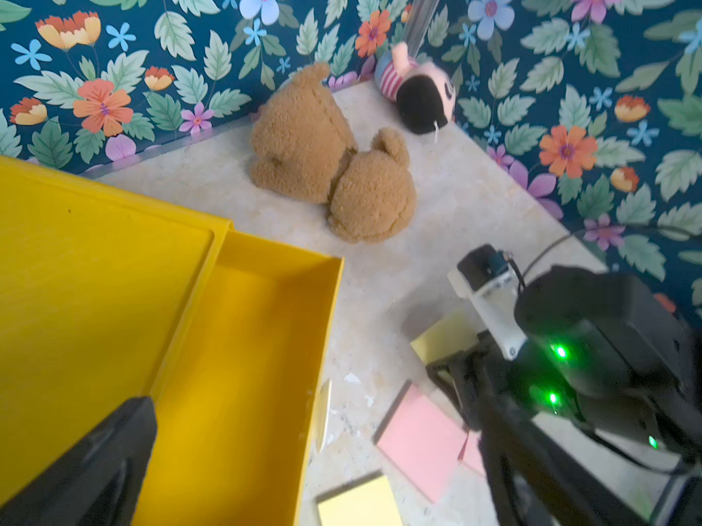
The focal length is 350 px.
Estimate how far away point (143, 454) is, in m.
0.089
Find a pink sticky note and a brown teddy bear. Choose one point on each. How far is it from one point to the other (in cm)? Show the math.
Pink sticky note: pixel (422, 441), depth ~ 38.5 cm
Brown teddy bear: pixel (312, 166), depth ~ 44.5 cm
Difference across the image ~ 32.1 cm
Depth difference = 44.5 - 38.5 = 6.0 cm
Straight-line distance = sqrt(difference across the image**2 + depth difference**2) = sqrt(32.1**2 + 6.0**2) = 32.7 cm
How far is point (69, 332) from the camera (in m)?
0.185
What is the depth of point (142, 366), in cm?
18.4
